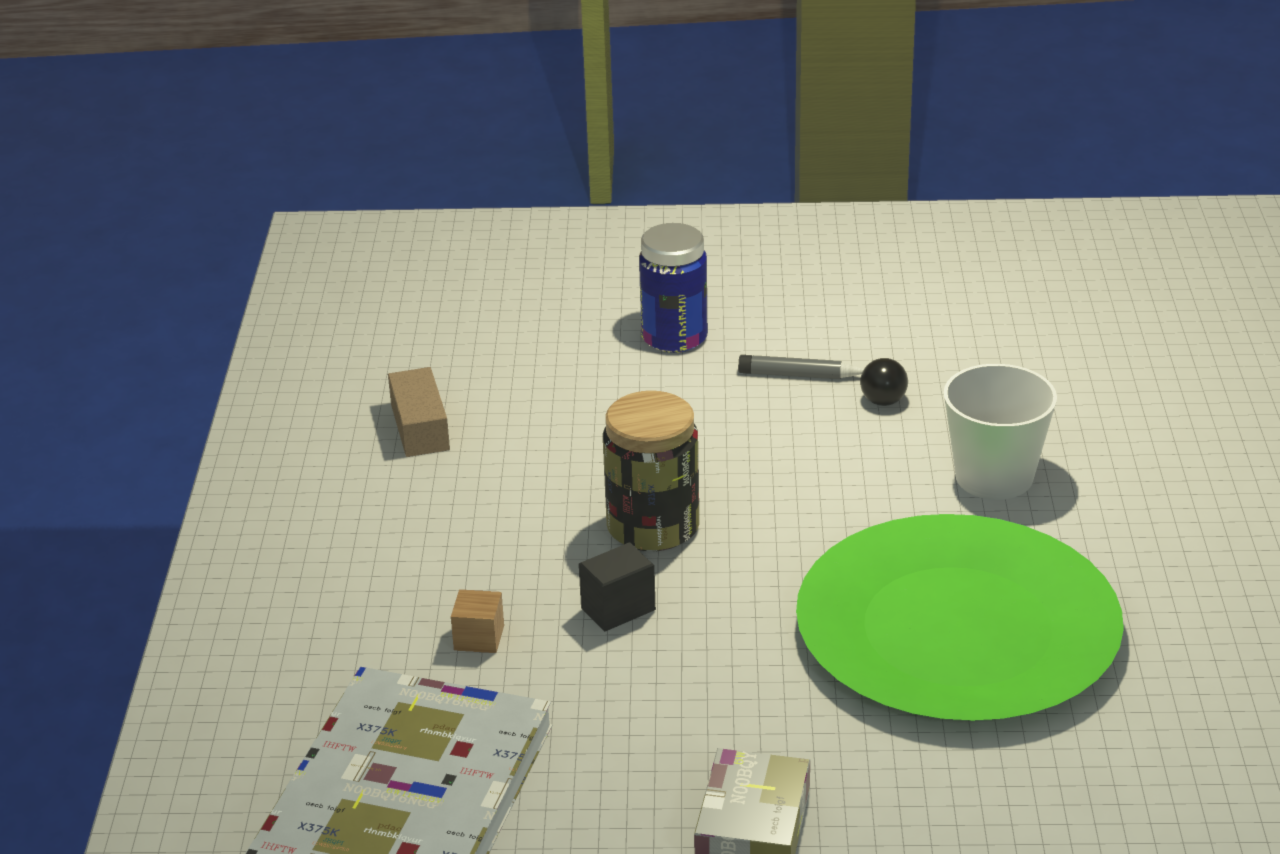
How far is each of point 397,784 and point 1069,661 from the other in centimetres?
50.5

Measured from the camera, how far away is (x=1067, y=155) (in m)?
3.691

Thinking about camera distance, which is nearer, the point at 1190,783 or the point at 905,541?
the point at 1190,783

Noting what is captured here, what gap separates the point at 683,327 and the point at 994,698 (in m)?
0.535

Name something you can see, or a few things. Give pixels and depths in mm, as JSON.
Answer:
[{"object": "cup", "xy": [1006, 444], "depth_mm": 1868}, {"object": "block", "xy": [617, 586], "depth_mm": 1769}]

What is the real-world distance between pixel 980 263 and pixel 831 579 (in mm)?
528

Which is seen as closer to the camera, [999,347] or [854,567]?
[854,567]

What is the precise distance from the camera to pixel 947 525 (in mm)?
1861

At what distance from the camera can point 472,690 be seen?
1700 millimetres

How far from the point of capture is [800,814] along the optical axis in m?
1.593

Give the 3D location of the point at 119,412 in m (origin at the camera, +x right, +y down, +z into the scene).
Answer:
(-0.709, -0.020, 3.165)

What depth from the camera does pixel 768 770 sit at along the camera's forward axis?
1.615 m

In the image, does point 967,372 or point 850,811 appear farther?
point 967,372

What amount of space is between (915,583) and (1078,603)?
0.416ft

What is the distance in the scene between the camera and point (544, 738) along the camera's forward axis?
5.539 ft

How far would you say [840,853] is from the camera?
1586mm

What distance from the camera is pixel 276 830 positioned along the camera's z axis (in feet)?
5.206

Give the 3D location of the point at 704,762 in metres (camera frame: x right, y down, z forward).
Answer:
(0.046, 0.240, 1.664)
